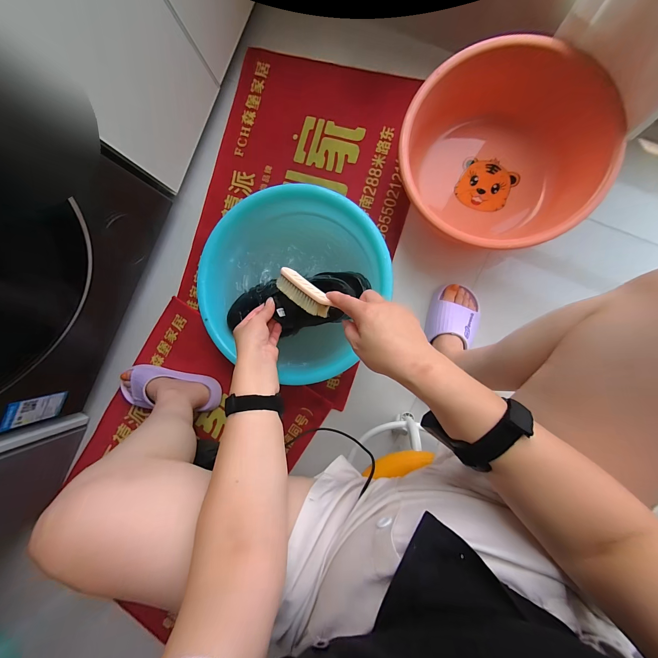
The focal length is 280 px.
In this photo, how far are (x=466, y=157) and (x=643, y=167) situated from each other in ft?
4.06

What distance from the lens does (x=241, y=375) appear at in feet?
1.23

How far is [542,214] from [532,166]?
106 mm

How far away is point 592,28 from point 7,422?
1.24 m

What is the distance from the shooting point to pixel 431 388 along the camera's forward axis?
26.9cm

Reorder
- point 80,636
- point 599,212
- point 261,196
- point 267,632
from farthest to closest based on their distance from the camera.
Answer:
point 599,212, point 80,636, point 261,196, point 267,632

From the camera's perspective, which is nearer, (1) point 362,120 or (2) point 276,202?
(2) point 276,202

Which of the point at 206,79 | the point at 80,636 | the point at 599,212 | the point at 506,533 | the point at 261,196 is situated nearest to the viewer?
the point at 506,533

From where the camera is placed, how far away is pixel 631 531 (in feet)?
0.65

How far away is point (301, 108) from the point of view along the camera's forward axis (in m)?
0.68

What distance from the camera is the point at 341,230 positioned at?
1.852 ft

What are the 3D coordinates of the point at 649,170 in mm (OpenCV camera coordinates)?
(1337, -662, 1171)

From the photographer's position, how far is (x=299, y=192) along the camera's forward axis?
54.0 centimetres

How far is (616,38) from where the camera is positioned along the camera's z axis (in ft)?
1.37

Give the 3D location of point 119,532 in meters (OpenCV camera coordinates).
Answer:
(-0.206, 0.200, 0.276)

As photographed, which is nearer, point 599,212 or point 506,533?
point 506,533

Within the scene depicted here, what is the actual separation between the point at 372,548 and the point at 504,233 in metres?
0.66

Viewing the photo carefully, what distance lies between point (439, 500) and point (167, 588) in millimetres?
294

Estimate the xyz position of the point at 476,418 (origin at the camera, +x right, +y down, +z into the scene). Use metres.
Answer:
(0.136, 0.082, 0.258)

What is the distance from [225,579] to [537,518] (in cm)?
27.4

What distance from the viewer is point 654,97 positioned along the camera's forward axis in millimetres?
415

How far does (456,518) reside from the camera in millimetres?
309

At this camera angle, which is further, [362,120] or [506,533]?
[362,120]
